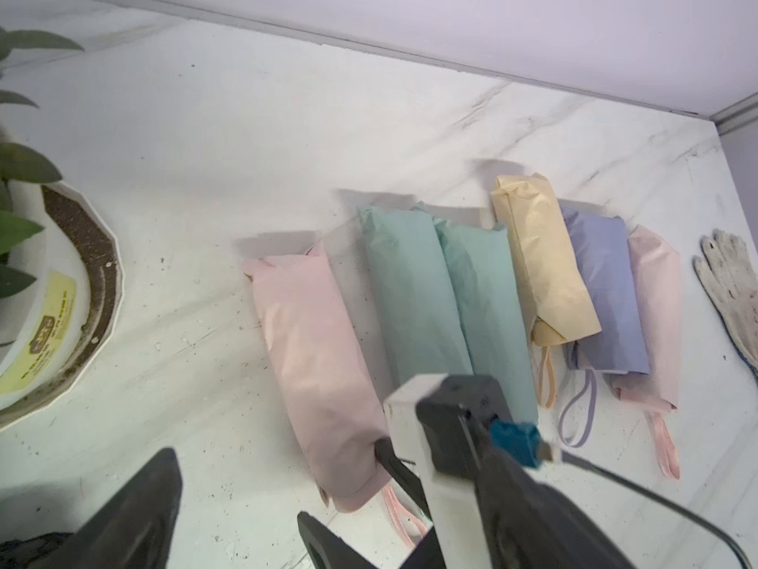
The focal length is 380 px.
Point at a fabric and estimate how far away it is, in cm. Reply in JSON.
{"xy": [313, 347], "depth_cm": 27.0}
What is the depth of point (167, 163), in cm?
31.3
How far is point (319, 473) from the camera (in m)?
0.265
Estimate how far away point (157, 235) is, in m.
0.297
